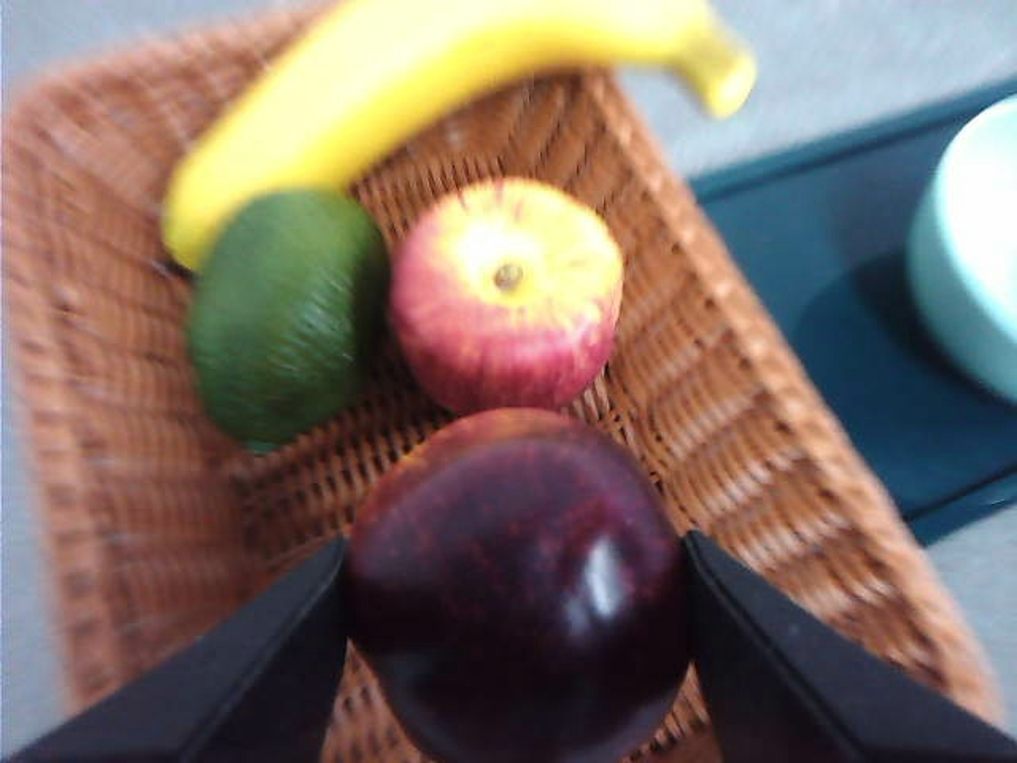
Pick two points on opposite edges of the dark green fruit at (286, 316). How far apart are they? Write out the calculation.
Real size ≈ 7.7 cm
Edges: (278, 447), (294, 191)
Size in the image = sqrt((294 - 278)^2 + (447 - 191)^2) = 256 px
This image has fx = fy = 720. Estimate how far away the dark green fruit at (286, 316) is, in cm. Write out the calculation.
Depth = focal length * real size / size in the image = 720 * 7.7 / 256 = 21.7 cm
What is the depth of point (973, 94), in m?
0.333
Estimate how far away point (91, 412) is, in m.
0.194
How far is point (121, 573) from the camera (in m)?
0.178
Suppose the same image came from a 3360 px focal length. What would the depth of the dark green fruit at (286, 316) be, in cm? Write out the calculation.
Depth = focal length * real size / size in the image = 3360 * 7.7 / 256 = 101.1 cm
